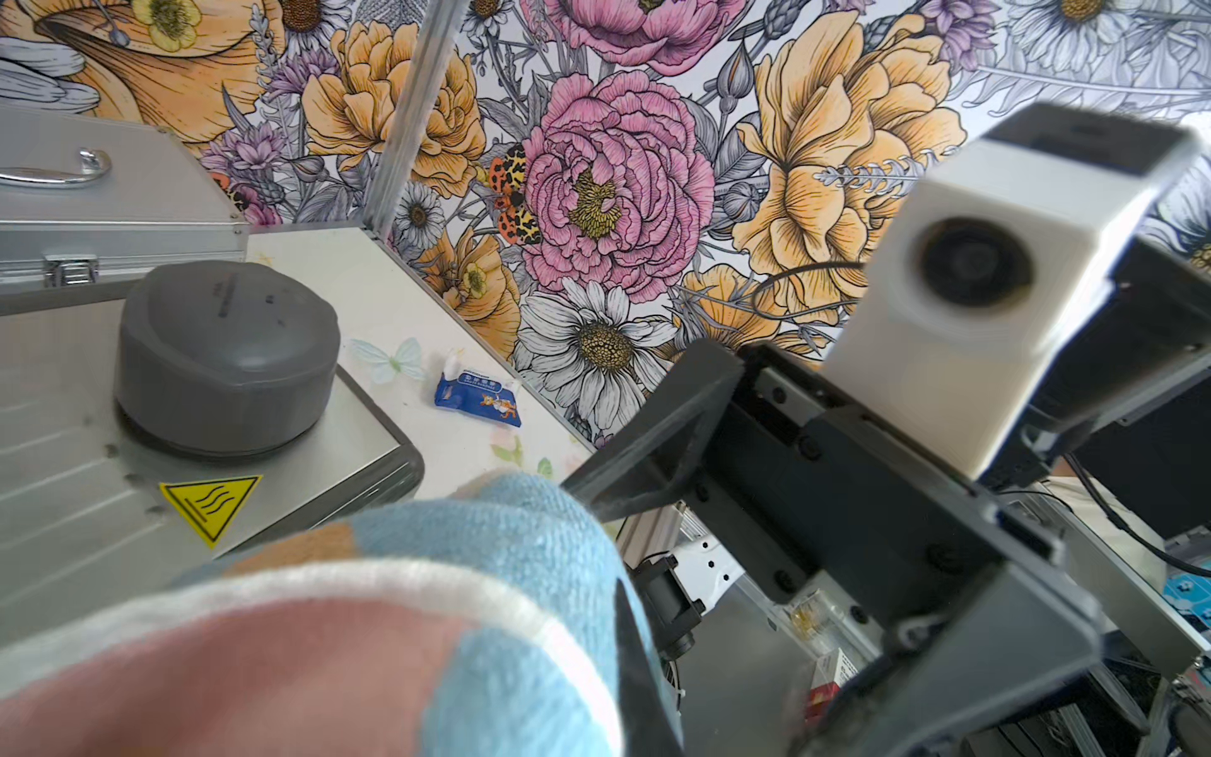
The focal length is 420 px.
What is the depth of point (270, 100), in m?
0.59
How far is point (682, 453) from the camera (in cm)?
15.4
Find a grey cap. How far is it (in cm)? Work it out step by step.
Location: (229, 342)
Edge pixels: (217, 455), (237, 263)
Span in pixels = sqrt((237 - 217)^2 + (455 - 263)^2) = 193 px
Real span ≈ 7.9 cm
Distance = focal length * real span / span in pixels = 420 * 7.9 / 193 = 17.2 cm
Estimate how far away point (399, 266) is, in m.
0.79
